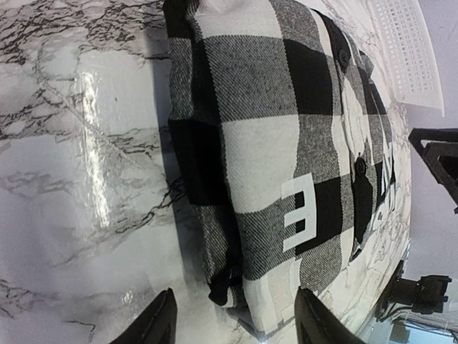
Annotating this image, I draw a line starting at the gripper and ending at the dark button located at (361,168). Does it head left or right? Right.
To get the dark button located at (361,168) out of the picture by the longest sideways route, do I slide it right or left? Left.
